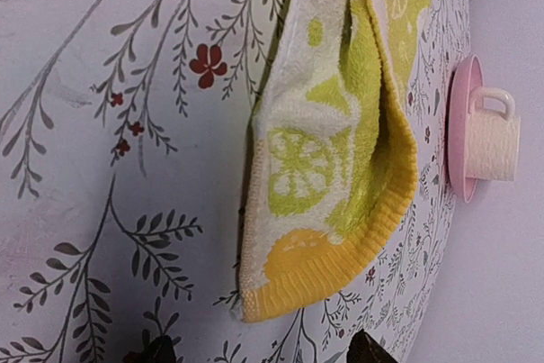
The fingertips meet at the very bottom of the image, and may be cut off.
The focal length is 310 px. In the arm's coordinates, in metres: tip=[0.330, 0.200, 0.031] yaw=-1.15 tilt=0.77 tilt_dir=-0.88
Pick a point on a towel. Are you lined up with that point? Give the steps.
Towel: at (334, 170)
Going straight down, the gripper lands at: (216, 317)
Offset right in the image ≈ 0.056 m
Offset up in the image ≈ 0.051 m
Image right, in the arm's axes = (cos(yaw), sin(yaw)) = (cos(-1.15), sin(-1.15)) = (0.408, -0.913)
Image up, in the arm's axes = (-sin(yaw), cos(yaw)) = (0.913, 0.408)
Move = offset right * image right + offset up * image up = 0.056 * (0.408, -0.913) + 0.051 * (0.913, 0.408) = (0.069, -0.030) m
Goal = tip + move = (0.330, 0.200) + (0.069, -0.030) = (0.399, 0.170) m
Length of the move = sqrt(0.069^2 + (-0.030)^2) = 0.075 m
Lined up (within 0.02 m)? 0.075 >= 0.02, so no
